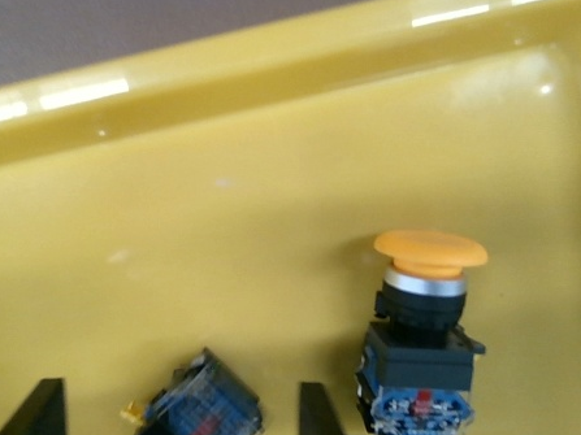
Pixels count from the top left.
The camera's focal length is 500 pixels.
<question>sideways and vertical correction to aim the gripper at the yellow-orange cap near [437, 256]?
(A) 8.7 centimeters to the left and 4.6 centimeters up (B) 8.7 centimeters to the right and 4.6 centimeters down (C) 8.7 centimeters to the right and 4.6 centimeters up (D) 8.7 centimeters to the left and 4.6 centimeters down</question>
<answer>C</answer>
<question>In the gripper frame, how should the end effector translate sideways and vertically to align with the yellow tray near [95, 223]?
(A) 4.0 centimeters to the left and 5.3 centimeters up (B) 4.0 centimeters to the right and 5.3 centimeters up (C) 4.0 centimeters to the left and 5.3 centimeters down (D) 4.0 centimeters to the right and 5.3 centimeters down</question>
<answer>A</answer>
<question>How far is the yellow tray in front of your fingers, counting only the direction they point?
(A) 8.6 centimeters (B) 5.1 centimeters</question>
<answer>B</answer>
